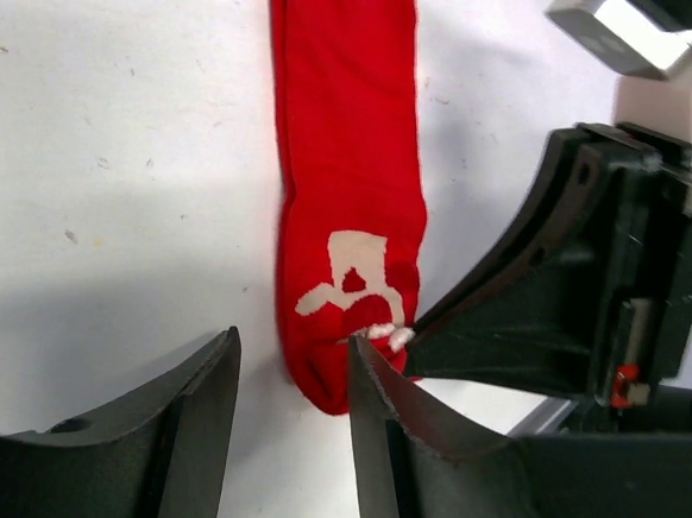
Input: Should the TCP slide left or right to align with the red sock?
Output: Right.
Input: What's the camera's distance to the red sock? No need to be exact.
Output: 20 centimeters.
